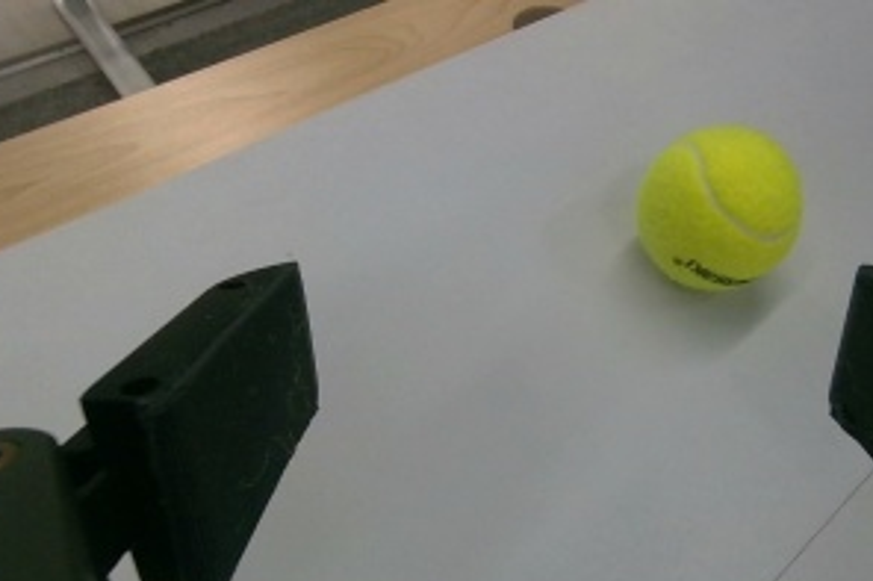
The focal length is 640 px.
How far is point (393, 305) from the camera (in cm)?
26.5
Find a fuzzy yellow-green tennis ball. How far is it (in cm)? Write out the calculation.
Location: (724, 193)
Edges: (638, 209), (800, 209)
Apparent size = 800 - 638 = 162 px
True size ~ 6.1 cm
Distance = focal length * true size / apparent size = 640 * 6.1 / 162 = 24.1 cm
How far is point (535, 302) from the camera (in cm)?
27.1
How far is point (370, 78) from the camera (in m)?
0.381
